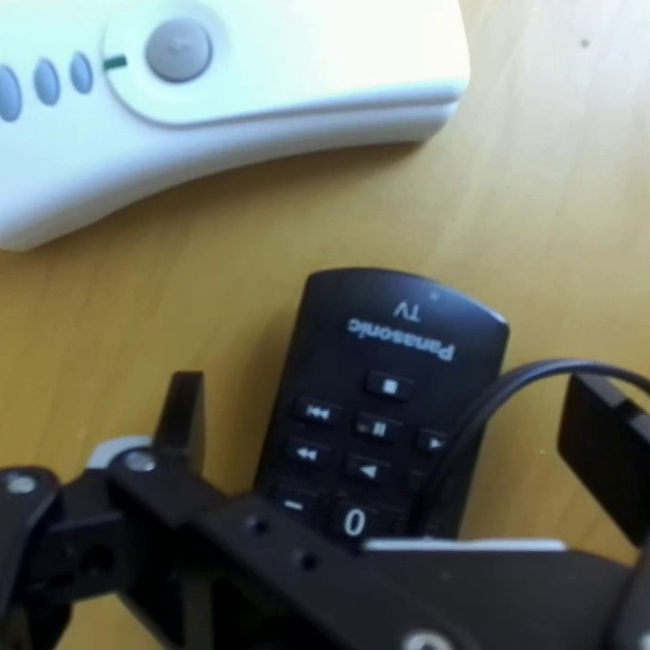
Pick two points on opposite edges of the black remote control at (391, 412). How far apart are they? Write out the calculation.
Actual size ≈ 4.1 cm
Edges: (281, 383), (451, 428)
Size in the image = √((451 − 281)² + (428 − 383)²) = 176 px
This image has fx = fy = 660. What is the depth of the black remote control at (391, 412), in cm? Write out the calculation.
Distance from the camera = focal length × actual size / size in the image = 660 × 4.1 / 176 = 15.4 cm
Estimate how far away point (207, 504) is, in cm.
9.7
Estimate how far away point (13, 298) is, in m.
0.182
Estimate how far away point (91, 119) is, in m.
0.150
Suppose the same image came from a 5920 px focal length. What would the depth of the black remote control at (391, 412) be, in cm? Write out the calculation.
Distance from the camera = focal length × actual size / size in the image = 5920 × 4.1 / 176 = 137.9 cm
